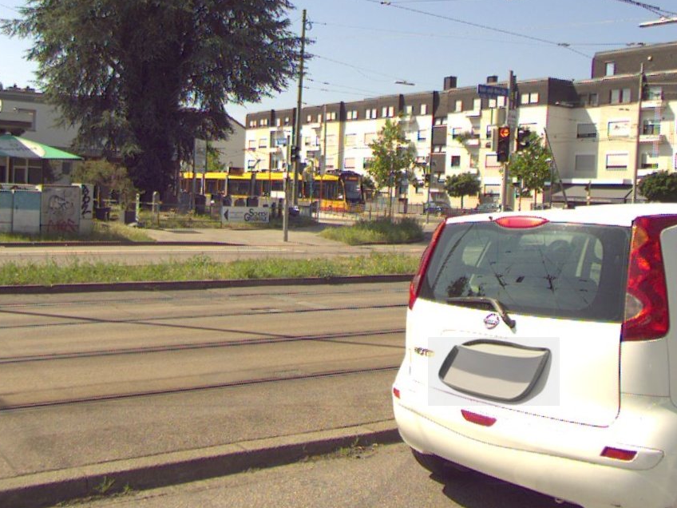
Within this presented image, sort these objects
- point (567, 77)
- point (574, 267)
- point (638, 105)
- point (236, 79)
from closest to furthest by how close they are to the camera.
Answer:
point (574, 267)
point (236, 79)
point (638, 105)
point (567, 77)

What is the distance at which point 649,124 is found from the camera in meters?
70.7

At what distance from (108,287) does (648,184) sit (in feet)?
200

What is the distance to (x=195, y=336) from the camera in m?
7.94

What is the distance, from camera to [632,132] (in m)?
65.0

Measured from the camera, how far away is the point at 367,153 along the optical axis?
7921cm

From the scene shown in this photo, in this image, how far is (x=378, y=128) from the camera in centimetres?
7932

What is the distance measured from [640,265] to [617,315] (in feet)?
0.77

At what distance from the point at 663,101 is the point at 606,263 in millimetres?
72659

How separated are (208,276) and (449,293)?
8512 mm

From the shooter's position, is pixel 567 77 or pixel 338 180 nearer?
pixel 338 180

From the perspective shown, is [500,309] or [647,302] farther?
[500,309]

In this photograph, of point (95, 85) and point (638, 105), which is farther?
point (638, 105)

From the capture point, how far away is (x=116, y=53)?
3424cm

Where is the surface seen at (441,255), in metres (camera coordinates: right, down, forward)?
(0.53, 0.00, 4.33)

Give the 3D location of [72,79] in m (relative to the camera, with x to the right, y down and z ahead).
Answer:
(-12.32, -7.76, 34.68)

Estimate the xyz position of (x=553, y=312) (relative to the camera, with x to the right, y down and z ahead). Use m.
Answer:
(0.91, 0.24, 3.62)

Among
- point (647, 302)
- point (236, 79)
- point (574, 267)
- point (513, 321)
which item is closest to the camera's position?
point (647, 302)

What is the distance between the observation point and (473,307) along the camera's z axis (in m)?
3.95

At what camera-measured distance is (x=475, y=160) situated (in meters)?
80.3

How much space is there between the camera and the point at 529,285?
378 cm

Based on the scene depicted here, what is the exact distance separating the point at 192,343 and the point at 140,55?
31.8 meters

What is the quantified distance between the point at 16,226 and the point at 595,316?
66.8 feet
